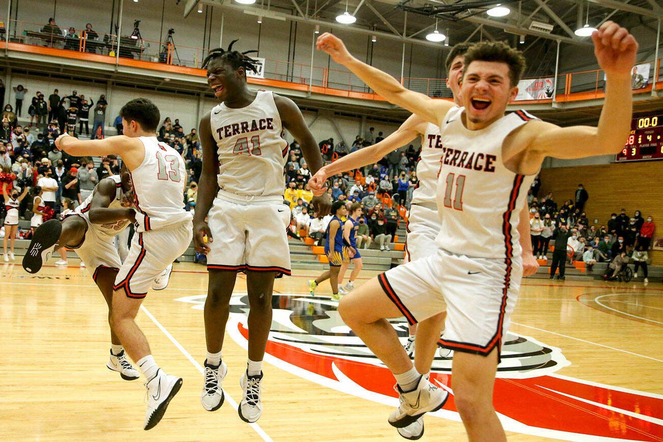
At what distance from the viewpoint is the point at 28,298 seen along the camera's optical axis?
7988mm

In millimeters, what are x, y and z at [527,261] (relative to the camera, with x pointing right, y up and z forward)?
(1078, -226, 2982)

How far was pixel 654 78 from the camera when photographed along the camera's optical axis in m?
19.3

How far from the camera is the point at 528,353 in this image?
6539 mm

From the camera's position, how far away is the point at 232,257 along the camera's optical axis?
3506 millimetres

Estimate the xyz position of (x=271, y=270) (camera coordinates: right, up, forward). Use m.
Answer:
(-0.39, -0.33, 3.55)

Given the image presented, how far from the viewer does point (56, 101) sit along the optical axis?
1978 centimetres

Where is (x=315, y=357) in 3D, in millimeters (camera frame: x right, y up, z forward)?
(-167, -1421, 5629)

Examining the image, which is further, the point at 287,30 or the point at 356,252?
the point at 287,30

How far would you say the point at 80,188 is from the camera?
14461 mm

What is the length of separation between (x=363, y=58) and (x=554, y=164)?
449 inches

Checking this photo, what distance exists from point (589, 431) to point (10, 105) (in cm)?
2199

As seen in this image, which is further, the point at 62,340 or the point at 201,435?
the point at 62,340

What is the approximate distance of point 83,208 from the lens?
4.44m

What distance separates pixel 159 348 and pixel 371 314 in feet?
11.1

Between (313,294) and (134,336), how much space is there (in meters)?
6.76

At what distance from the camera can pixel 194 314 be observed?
765cm

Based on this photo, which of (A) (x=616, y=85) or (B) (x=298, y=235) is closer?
(A) (x=616, y=85)

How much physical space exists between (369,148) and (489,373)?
1715 mm

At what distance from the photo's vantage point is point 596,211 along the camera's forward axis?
82.0 ft

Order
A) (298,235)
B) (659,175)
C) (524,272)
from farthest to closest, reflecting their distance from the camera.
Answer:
(659,175), (298,235), (524,272)

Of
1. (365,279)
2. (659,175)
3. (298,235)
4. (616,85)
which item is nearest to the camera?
(616,85)

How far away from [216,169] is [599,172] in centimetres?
2502
